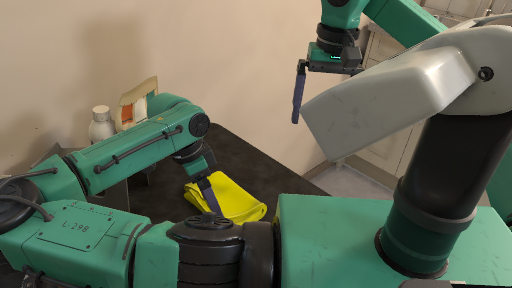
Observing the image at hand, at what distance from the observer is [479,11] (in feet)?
6.741

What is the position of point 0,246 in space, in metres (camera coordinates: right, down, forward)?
(-0.278, 0.112, 0.415)

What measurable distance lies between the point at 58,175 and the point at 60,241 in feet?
0.385

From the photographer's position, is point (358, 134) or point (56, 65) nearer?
point (358, 134)

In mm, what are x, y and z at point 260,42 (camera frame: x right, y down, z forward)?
(16, -370, 1390)

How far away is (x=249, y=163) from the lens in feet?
3.697

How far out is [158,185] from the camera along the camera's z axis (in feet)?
3.312

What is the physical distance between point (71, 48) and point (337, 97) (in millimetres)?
860

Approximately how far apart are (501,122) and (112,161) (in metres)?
0.447

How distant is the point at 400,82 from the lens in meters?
0.209

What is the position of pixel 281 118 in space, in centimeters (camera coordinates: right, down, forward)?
(11.6, -11.6, 172.8)

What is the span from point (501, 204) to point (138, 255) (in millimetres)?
447

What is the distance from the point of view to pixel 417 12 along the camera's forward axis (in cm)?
58.7

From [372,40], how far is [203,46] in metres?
1.063

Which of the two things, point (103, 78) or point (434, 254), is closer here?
point (434, 254)

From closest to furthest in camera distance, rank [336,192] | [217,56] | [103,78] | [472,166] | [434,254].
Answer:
[472,166] → [434,254] → [103,78] → [217,56] → [336,192]

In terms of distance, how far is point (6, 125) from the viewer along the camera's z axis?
0.882m

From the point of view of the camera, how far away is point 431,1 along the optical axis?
2.205 metres

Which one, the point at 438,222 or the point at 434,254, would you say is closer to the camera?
the point at 438,222

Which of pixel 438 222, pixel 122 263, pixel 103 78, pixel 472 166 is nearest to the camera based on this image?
pixel 472 166

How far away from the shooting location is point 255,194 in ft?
3.331

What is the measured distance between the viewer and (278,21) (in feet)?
4.623

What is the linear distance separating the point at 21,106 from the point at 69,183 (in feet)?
1.733
